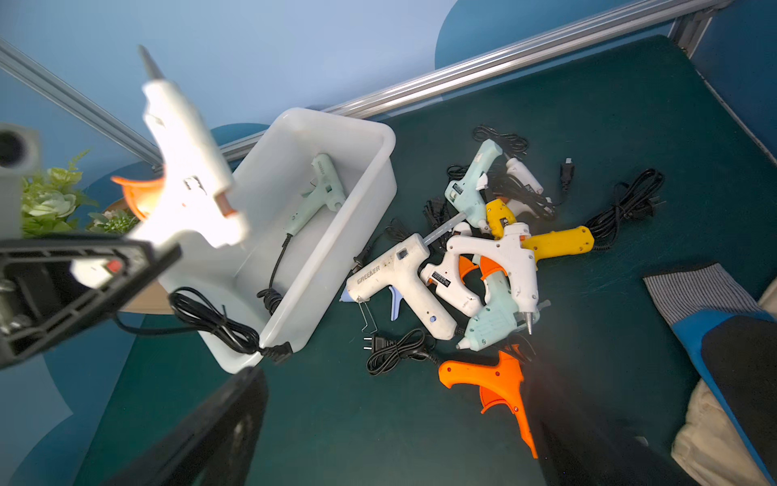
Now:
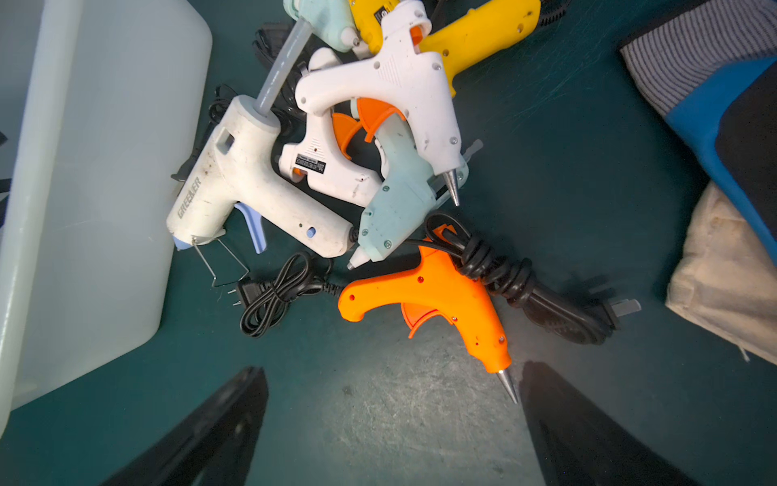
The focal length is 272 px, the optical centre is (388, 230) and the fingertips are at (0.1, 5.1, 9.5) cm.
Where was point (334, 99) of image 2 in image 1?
[467, 252]
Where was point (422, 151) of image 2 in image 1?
[515, 296]
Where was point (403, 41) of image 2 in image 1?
[515, 239]
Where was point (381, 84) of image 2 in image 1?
[498, 255]
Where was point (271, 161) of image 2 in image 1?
[417, 270]
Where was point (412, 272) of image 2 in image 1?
[492, 367]
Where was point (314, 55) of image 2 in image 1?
[458, 224]
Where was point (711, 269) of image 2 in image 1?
[704, 439]
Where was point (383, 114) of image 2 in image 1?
[495, 269]
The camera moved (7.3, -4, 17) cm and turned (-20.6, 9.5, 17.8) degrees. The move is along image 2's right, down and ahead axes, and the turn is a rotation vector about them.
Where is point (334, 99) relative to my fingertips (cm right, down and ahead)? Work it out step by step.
Match in image 1: (467, 252)
Lens distortion: small
With the camera's turn undone = (467, 252) rotated by (20.6, -9.5, -17.8) degrees = (410, 135)
Parallax in x = 410 - 334 = 76 px
Pixels from centre = 410 - 388 = 22 px
Depth = (focal length × move right - pixels from centre × move ahead) / parallax = (272 × 7.3 - 22 × 17) / 76 = (1985.6 - 374) / 76 = 1611.6 / 76 = 21.2 cm
Right of the camera ≈ -4.2 cm
Down from the camera ≈ -9.5 cm
Offset = (right, down, depth) - fingertips = (-4.2, -9.5, 21.2) - (0.1, 5.1, 9.5) = (-4.3, -14.6, 11.7) cm
Is that point where the fingertips would close? no
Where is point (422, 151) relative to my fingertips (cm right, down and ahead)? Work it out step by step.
Match in image 1: (515, 296)
Lens distortion: small
With the camera's turn undone = (515, 296) rotated by (20.6, -9.5, -17.8) degrees = (462, 164)
Parallax in x = 462 - 422 = 40 px
Pixels from centre = 462 - 388 = 74 px
Depth = (focal length × move right - pixels from centre × move ahead) / parallax = (272 × 7.3 - 74 × 17) / 40 = (1985.6 - 1258) / 40 = 727.6 / 40 = 18.2 cm
Right of the camera ≈ 2.3 cm
Down from the camera ≈ -4.9 cm
Offset = (right, down, depth) - fingertips = (2.3, -4.9, 18.2) - (0.1, 5.1, 9.5) = (2.2, -10.0, 8.7) cm
Is that point where the fingertips would close? no
